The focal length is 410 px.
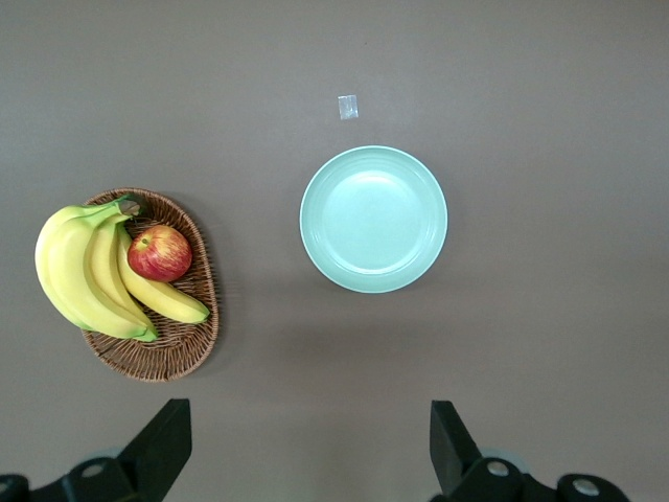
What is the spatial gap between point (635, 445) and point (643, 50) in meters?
0.557

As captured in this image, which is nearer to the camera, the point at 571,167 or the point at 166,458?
the point at 166,458

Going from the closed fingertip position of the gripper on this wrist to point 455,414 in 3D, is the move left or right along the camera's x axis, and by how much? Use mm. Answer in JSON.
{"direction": "right", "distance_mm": 50}

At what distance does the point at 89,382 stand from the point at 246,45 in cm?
55.4

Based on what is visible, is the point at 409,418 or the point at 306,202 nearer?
the point at 306,202

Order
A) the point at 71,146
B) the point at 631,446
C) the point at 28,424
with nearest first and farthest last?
1. the point at 71,146
2. the point at 631,446
3. the point at 28,424

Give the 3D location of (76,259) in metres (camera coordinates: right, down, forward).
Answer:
(-0.313, 0.005, 0.482)

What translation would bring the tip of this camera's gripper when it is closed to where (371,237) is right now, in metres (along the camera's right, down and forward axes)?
(0.057, -0.087, 0.400)

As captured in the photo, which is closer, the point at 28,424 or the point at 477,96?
the point at 477,96

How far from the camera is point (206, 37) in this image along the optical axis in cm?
53.5

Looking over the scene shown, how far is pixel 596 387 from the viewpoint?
1.942ft

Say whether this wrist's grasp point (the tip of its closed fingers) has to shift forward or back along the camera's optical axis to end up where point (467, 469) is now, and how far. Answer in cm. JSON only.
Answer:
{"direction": "back", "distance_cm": 5.2}

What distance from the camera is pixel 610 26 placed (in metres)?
0.513

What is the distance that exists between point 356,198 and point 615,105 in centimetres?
36.0

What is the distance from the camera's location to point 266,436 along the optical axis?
0.629 m

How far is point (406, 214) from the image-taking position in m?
0.557

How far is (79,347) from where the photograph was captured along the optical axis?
0.618 meters

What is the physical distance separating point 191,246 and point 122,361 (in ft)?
0.675

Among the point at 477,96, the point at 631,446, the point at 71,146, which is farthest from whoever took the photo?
the point at 631,446

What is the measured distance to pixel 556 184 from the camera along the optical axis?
0.547 meters

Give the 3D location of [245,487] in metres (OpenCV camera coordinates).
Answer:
(-0.149, 0.373, 0.646)

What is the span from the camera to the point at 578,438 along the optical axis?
607 mm

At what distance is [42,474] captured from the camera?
2.160 feet

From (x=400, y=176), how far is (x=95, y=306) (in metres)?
0.427

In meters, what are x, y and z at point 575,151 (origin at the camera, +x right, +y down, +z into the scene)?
(0.319, -0.140, 0.539)

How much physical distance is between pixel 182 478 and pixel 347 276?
0.432m

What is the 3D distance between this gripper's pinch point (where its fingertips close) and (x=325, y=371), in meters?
0.456
